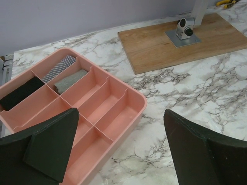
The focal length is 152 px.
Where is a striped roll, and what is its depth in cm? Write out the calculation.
Position in the image: (58, 68)
Edge pixels: (42, 81), (73, 57)
Size in the image = √((73 - 42)² + (81 - 57)²) = 39 px
Real size ≈ 10.6 cm
Depth = focal length · real size / size in the image = 152 · 10.6 / 39 = 41.3 cm
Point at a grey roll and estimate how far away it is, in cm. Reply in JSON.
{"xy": [70, 80], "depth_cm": 41.0}
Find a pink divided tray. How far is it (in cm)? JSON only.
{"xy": [135, 100], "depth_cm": 36.5}
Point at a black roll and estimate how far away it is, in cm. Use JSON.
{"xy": [21, 92], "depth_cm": 37.5}
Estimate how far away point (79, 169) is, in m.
0.33
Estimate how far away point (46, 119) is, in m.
0.36
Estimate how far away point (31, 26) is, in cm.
52.3
